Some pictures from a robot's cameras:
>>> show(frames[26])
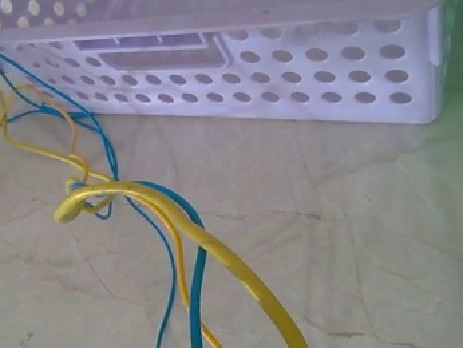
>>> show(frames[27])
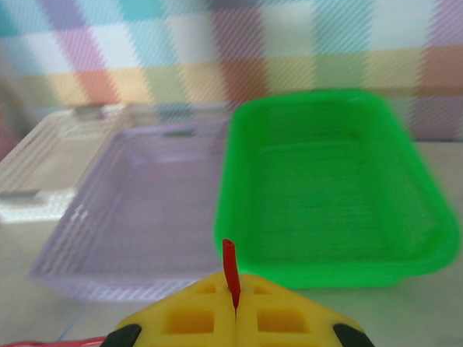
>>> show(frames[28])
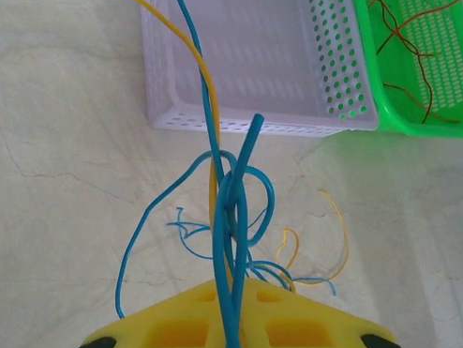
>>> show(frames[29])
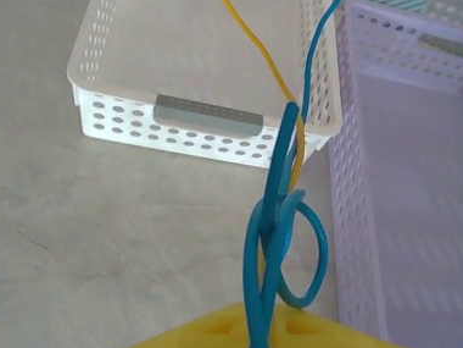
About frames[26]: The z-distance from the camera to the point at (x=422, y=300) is 0.206 metres.
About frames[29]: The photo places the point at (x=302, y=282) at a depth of 0.388 metres.
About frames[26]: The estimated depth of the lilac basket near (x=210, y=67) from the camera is 0.240 metres.
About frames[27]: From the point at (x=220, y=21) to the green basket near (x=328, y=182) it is 0.340 metres.
